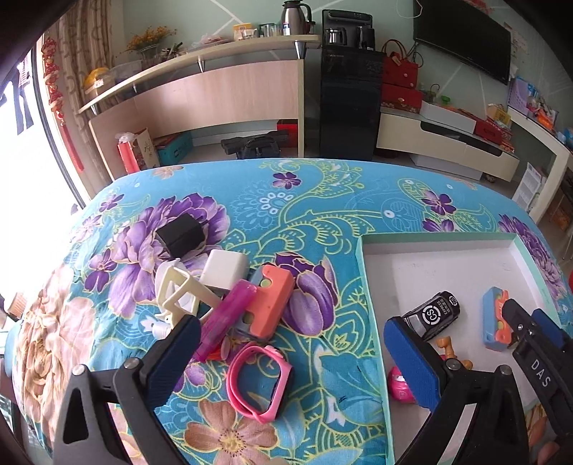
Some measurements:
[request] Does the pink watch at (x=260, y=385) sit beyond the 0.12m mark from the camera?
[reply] Yes.
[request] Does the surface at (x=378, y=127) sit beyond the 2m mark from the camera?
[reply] No.
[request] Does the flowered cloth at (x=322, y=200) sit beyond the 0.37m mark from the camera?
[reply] No.
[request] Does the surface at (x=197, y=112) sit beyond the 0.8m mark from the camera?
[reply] Yes.
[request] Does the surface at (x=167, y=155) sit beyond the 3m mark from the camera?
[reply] No.
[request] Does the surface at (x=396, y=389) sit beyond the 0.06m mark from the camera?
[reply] Yes.
